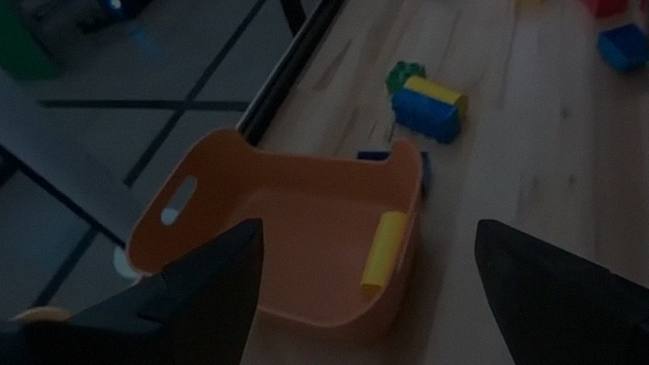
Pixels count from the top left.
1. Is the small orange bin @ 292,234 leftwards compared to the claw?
Yes
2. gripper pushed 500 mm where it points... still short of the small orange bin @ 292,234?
No
